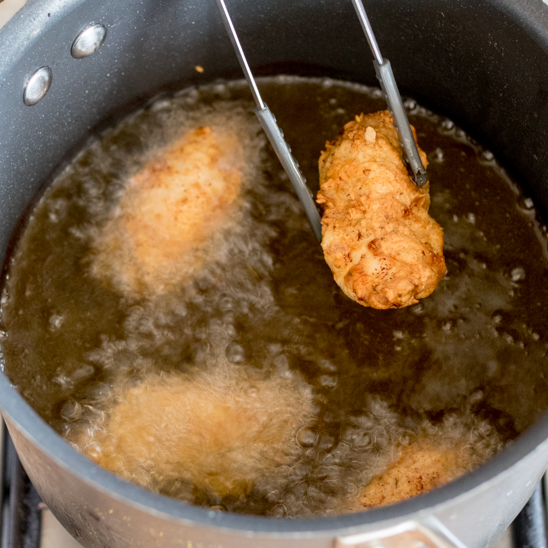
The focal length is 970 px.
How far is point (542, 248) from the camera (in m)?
0.433
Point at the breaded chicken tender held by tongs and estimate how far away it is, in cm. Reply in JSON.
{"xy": [377, 218], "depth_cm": 39.4}
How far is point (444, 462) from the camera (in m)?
0.381
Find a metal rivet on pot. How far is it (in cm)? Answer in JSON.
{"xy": [37, 86], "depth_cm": 39.2}
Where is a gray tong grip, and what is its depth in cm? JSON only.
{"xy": [290, 166], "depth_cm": 39.8}
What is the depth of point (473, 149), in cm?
45.3
